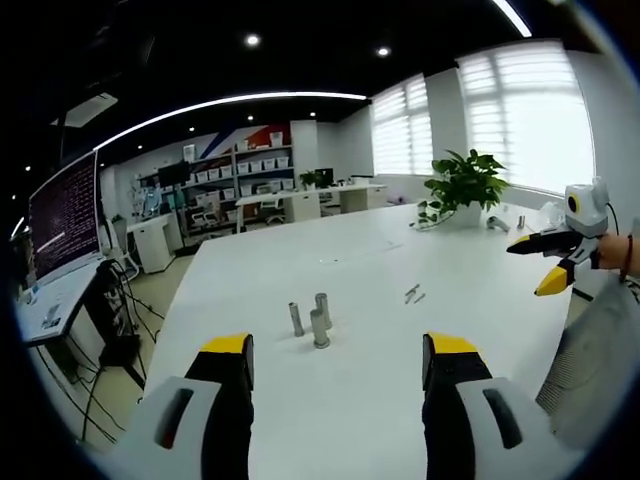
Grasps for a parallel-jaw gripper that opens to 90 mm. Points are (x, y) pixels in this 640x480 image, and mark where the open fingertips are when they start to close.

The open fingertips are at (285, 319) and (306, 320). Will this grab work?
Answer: Yes

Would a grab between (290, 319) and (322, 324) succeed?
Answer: No

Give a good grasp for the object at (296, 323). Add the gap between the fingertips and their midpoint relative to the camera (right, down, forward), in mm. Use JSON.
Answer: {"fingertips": [[281, 316], [311, 321]], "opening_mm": 57, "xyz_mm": [-63, 125, 331]}

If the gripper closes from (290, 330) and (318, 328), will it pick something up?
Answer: No

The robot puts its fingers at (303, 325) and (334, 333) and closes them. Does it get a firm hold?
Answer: Yes

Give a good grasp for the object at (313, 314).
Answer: [[300, 328], [338, 327]]

